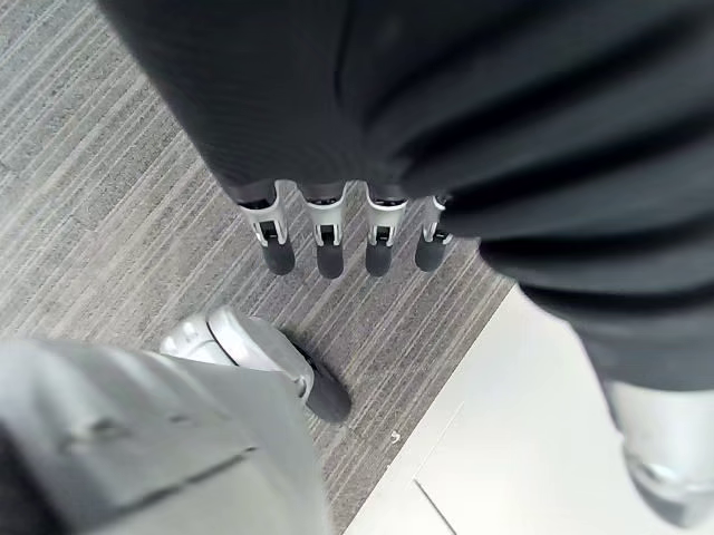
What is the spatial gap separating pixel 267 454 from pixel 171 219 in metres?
0.506

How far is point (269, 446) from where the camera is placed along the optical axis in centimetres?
17.5

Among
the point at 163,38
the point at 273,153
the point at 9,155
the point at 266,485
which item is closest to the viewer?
the point at 163,38

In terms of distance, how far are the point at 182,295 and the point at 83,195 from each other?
21.7cm

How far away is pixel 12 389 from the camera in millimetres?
101

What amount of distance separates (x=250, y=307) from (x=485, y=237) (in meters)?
0.550

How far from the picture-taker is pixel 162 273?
54.7 centimetres

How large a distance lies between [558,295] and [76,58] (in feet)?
2.534

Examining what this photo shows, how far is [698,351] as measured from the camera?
0.061 m

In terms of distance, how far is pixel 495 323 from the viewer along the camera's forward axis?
1.774 feet

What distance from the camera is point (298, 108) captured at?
63 mm

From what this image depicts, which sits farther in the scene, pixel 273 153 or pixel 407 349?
pixel 407 349

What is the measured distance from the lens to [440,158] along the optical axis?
0.062 m

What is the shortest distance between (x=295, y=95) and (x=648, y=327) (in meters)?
0.076

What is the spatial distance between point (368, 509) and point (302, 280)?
15.31 inches

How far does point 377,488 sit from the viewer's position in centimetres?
55.3

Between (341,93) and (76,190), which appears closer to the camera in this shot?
(341,93)

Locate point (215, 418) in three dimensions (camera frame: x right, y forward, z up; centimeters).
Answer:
(-6.7, 15.1, -6.3)

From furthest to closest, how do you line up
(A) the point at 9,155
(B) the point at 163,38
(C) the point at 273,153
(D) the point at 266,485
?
(A) the point at 9,155, (D) the point at 266,485, (C) the point at 273,153, (B) the point at 163,38

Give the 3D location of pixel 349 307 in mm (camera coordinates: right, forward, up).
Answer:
(-28, 598, -53)

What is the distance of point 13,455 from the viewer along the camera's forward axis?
8.9 centimetres

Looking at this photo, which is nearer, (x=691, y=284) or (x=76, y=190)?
(x=691, y=284)

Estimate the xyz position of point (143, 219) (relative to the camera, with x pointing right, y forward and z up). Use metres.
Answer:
(-0.358, 0.547, 0.094)
